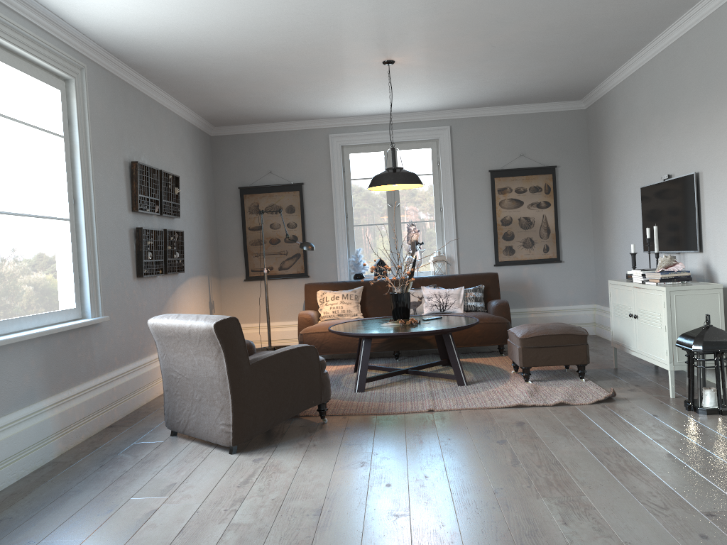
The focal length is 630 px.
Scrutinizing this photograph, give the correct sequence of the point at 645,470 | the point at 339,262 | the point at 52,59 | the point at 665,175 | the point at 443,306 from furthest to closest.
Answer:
the point at 339,262
the point at 443,306
the point at 665,175
the point at 52,59
the point at 645,470

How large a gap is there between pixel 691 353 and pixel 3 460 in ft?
13.1

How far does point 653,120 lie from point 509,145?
208 centimetres

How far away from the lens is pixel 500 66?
5.73 metres

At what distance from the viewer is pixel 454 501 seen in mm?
2748

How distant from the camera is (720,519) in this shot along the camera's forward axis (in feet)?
7.94

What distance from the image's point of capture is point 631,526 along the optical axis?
241 centimetres

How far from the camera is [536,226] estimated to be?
7395 mm

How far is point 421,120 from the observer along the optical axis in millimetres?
7464

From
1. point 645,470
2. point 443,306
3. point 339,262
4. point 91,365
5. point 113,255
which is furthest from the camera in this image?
point 339,262

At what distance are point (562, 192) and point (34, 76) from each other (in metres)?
5.62

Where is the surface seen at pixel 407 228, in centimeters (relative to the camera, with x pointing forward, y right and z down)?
(756, 53, -48)

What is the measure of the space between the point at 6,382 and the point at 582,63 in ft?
17.2

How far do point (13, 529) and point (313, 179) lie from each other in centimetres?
538

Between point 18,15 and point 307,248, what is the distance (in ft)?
10.0

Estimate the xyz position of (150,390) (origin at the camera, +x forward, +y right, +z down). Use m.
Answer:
(5.23, -1.77, 1.02)

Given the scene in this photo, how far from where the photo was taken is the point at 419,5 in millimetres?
4195

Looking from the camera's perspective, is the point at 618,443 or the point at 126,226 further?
the point at 126,226

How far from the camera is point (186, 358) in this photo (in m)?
3.84

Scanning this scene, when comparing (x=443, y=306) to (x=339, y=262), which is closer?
(x=443, y=306)

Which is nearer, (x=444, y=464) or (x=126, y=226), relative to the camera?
(x=444, y=464)

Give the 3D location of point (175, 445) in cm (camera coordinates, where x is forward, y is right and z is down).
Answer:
(387, -116, 109)

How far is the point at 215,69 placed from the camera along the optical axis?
5318mm
